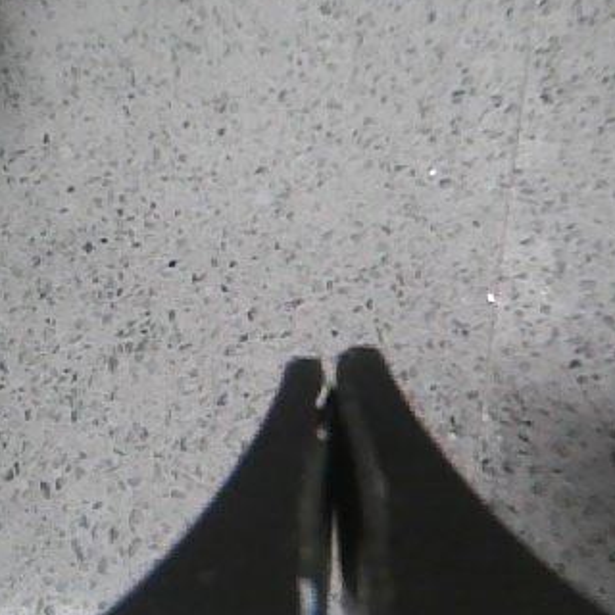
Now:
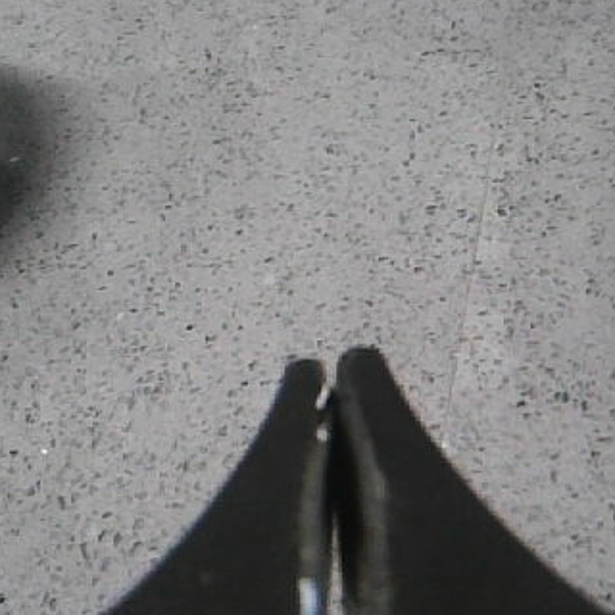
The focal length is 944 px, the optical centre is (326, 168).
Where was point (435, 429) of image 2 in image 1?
[471, 399]
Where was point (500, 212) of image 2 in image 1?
[545, 98]
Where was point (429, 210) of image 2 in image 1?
[455, 97]
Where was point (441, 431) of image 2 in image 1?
[479, 401]
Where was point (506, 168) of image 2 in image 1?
[552, 32]
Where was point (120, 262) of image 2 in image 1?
[81, 174]
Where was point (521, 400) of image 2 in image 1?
[575, 360]
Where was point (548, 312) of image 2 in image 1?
[607, 239]
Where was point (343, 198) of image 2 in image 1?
[346, 81]
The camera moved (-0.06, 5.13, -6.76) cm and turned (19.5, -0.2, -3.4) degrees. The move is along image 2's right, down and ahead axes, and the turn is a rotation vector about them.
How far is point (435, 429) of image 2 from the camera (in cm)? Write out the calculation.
In image 1: (471, 399)
Lens distortion: small
With the camera's turn undone = (471, 399) rotated by (-19.5, 0.2, 3.4) degrees = (471, 797)
Shift in y = 797 − 429 = 368 px
Pixels from centre = 797 − 168 = 629 px
Depth = (focal length × move down − pixels from centre × move ahead) ÷ shift = (944 × 5.13 − 629 × (-6.76)) ÷ 368 = (4842.72 − (-4252.04)) ÷ 368 = 9094.76 ÷ 368 = 24.7 cm
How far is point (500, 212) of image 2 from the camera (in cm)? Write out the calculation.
In image 1: (545, 98)
Lens distortion: small
With the camera's turn undone = (545, 98) rotated by (-19.5, 0.2, 3.4) degrees = (551, 439)
Shift in y = 439 − 212 = 227 px
Pixels from centre = 439 − 168 = 271 px
Depth = (focal length × move down − pixels from centre × move ahead) ÷ shift = (944 × 5.13 − 271 × (-6.76)) ÷ 227 = (4842.72 − (-1831.96)) ÷ 227 = 6674.68 ÷ 227 = 29.4 cm
